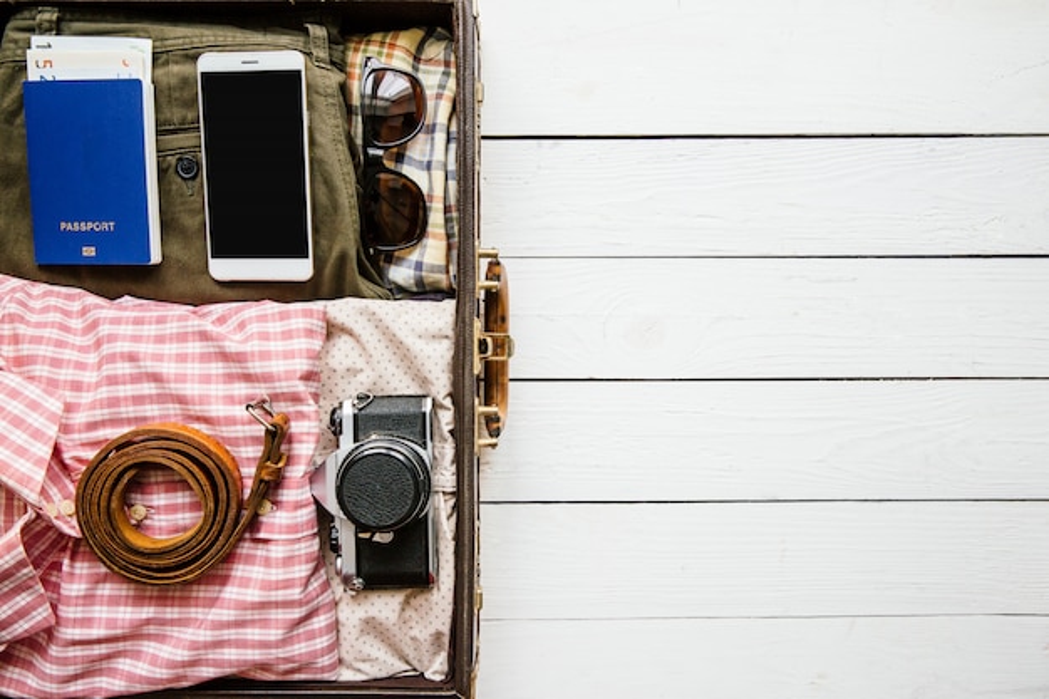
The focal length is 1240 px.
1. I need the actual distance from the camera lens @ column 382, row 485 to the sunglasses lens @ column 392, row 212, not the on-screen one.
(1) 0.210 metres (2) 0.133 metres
(1)
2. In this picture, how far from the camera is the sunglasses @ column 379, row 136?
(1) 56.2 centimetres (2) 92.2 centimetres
(2)
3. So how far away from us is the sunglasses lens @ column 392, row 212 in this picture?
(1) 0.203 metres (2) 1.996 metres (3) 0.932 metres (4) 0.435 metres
(3)
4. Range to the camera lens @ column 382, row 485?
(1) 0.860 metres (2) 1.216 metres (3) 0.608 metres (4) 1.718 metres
(1)
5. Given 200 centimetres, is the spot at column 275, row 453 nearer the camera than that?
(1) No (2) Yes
(2)
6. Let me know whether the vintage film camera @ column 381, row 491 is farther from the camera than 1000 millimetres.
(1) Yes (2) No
(2)
